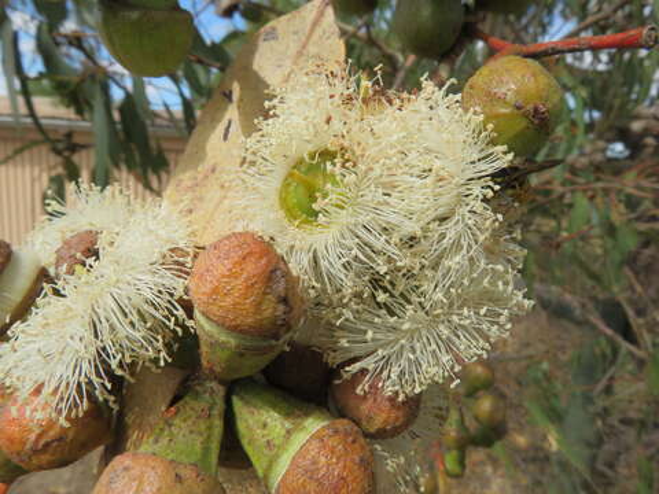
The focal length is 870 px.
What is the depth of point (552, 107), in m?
0.143
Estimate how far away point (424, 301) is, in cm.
14.7
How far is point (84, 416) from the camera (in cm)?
14.0
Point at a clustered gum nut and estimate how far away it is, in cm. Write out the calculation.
Position in the image: (242, 305)
Endpoints: (239, 376), (246, 232)
Apparent size = sqrt((246 - 239)^2 + (376 - 232)^2) = 144 px
Real size: about 2.1 cm
Distance from the camera = focal length * real size / apparent size = 870 * 2.1 / 144 = 12.7 cm
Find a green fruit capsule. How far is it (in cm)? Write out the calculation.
Position in the image: (515, 102)
Endpoints: (483, 66), (548, 137)
Apparent size = sqrt((548 - 483)^2 + (137 - 66)^2) = 96 px
Real size: about 1.6 cm
Distance from the camera = focal length * real size / apparent size = 870 * 1.6 / 96 = 14.5 cm
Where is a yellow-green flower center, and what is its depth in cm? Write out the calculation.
Position in the image: (308, 187)
Endpoints: (290, 220), (326, 150)
Apparent size = sqrt((326 - 290)^2 + (220 - 150)^2) = 79 px
Real size: about 1.4 cm
Distance from the camera = focal length * real size / apparent size = 870 * 1.4 / 79 = 15.4 cm
